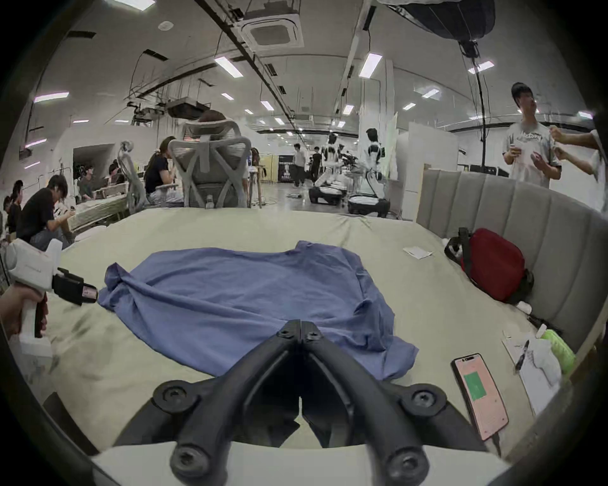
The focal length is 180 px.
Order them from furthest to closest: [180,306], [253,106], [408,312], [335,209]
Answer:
1. [253,106]
2. [335,209]
3. [408,312]
4. [180,306]

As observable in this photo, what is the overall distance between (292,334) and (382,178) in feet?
10.732

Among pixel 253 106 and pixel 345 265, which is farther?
pixel 253 106

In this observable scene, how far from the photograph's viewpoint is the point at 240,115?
19.645 feet

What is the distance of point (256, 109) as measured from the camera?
5.996 meters

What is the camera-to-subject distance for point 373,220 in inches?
37.28

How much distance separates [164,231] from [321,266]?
70.0 cm

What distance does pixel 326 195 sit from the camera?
3631 mm

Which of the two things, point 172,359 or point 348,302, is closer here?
point 172,359

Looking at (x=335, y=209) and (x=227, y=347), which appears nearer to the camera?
(x=227, y=347)

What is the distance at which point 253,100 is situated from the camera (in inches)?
219.86

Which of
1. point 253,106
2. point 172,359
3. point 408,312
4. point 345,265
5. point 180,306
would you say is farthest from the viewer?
point 253,106

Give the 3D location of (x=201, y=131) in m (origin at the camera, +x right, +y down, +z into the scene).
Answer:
(-0.560, -0.613, 0.758)

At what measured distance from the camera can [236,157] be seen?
960mm

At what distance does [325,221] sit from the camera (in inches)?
34.54

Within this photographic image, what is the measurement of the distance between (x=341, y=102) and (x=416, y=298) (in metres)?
7.650

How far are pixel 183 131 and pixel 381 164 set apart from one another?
292.0 centimetres

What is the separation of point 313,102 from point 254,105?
2430mm

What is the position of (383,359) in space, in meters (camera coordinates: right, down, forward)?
(0.109, 0.159, 0.199)

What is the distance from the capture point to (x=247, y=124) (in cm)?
636.0

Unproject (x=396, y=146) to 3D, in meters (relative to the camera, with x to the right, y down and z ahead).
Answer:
(1.897, -1.999, 3.048)

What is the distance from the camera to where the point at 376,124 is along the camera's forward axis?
4.584m

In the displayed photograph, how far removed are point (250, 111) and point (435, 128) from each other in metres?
6.981
